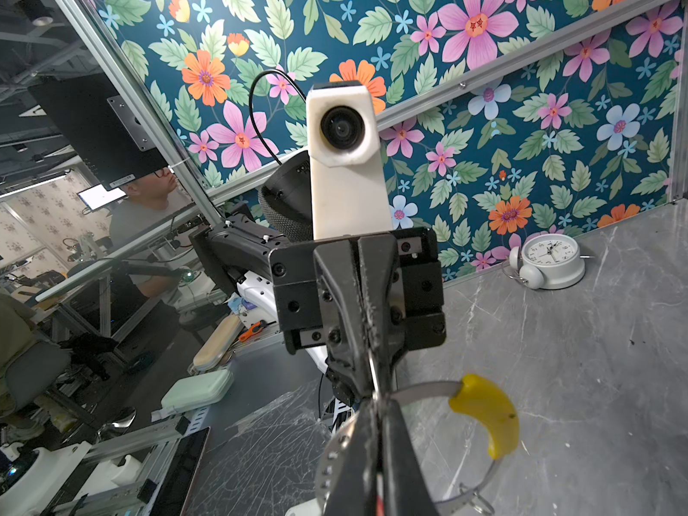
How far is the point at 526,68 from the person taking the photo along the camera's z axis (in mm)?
525

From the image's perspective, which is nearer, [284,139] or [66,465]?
[284,139]

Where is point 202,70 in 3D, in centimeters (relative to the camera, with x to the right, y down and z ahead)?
(-27.0, -34.2, 58.9)

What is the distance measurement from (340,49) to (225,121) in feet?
0.894

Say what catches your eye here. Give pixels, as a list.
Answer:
- grey keyring (424, 388)
- yellow sleeve (489, 417)

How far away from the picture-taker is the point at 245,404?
0.685 metres

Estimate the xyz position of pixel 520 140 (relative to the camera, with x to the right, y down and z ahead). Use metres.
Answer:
(0.389, -0.242, 0.588)

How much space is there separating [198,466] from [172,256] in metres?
0.475

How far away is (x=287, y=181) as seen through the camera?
246 mm

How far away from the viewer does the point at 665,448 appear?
299 millimetres

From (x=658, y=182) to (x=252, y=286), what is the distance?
91.5 centimetres

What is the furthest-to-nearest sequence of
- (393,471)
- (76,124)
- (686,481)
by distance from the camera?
(76,124)
(686,481)
(393,471)

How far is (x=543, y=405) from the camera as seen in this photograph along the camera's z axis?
396 millimetres

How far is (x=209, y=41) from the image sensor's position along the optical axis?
0.565 m

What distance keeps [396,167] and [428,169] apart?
7.5cm

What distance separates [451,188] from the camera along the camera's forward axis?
0.655 m

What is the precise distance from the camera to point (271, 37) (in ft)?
1.813
